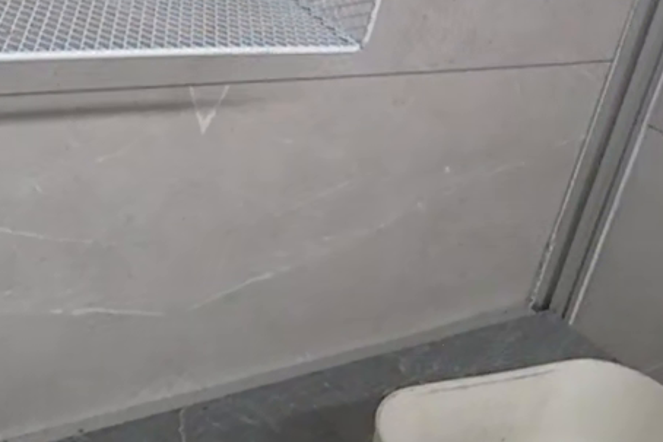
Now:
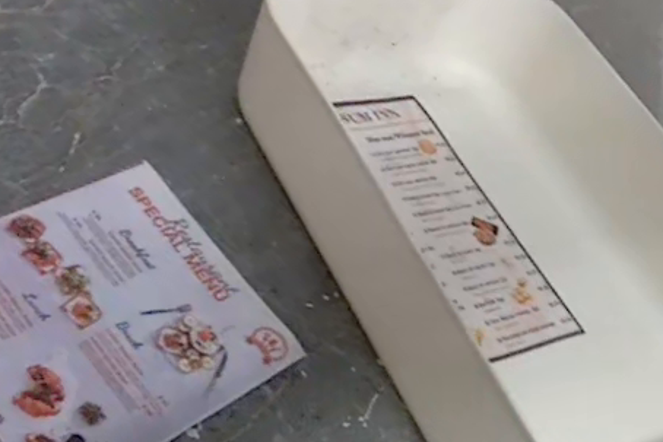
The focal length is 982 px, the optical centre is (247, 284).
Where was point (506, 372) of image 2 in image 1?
out of view
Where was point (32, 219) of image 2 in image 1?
out of view
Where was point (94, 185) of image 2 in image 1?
out of view
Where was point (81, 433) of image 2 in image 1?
out of view
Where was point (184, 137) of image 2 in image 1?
out of view
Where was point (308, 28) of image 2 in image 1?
out of view
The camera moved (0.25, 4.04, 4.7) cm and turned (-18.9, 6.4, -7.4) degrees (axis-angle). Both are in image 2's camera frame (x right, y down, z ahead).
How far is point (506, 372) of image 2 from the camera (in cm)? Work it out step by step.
Same point in image 1: out of view, so can't triangulate
Depth by eye ≈ 55.8 cm
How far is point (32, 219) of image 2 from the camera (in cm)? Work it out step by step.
Same point in image 1: out of view, so can't triangulate
Depth by eye ≈ 50.5 cm
